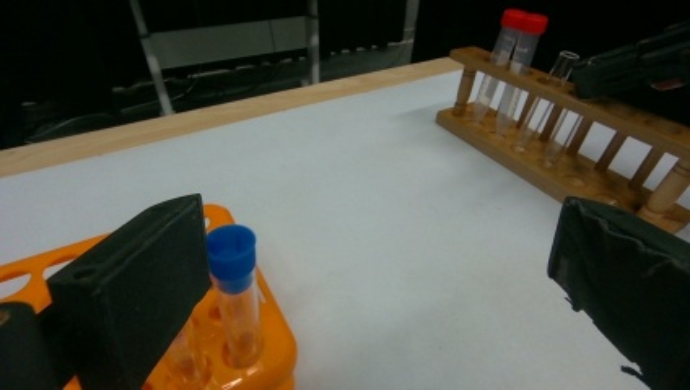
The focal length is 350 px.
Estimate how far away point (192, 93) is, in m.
1.878
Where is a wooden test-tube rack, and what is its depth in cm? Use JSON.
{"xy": [583, 177], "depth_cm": 32.0}
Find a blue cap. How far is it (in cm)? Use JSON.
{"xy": [231, 239], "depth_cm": 11.4}
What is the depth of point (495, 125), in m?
0.372
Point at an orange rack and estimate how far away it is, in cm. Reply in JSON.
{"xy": [279, 337], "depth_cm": 15.8}
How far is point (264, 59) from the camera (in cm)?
215.1
